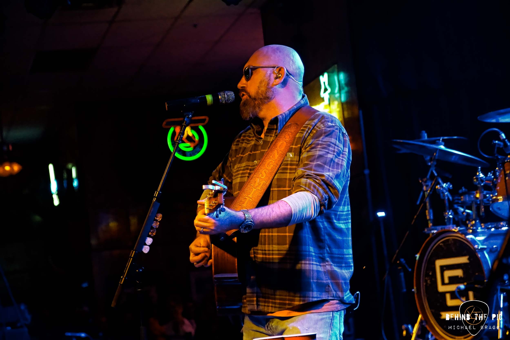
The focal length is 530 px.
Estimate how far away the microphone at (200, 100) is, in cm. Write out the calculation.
Edge pixels: (166, 108), (234, 95)
Actual size across the line of sight ≈ 34.5 cm
Apparent size = √((234 − 166)² + (108 − 95)²) = 69 px
Distance from the camera = focal length × actual size ÷ apparent size = 530 × 34.5 ÷ 69 = 265.0 cm
